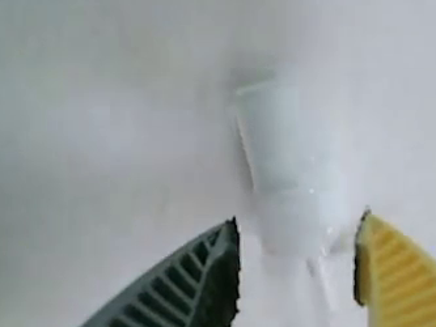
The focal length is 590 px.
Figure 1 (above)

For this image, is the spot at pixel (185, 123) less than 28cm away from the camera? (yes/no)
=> yes
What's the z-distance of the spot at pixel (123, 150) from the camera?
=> 15.4cm
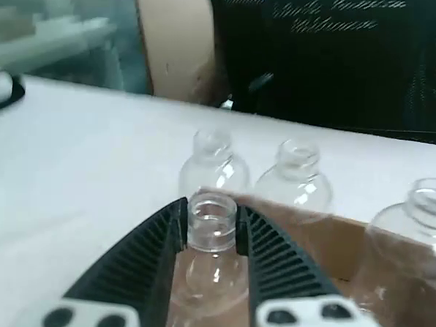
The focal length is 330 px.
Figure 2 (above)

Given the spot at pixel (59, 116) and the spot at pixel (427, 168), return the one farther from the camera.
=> the spot at pixel (59, 116)
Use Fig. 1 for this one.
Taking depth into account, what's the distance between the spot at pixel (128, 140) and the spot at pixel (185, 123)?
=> 1.5cm
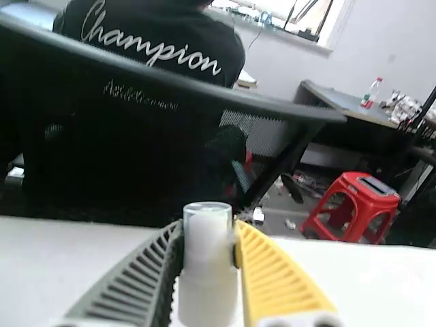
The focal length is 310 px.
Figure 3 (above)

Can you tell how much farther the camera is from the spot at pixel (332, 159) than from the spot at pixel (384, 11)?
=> 55.5cm
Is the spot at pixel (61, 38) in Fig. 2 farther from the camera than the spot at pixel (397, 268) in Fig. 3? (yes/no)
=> yes
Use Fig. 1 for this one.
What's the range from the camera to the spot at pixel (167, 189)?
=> 15.9cm
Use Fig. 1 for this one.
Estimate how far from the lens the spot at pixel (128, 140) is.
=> 15.4cm
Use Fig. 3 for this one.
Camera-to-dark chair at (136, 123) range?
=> 46.4cm
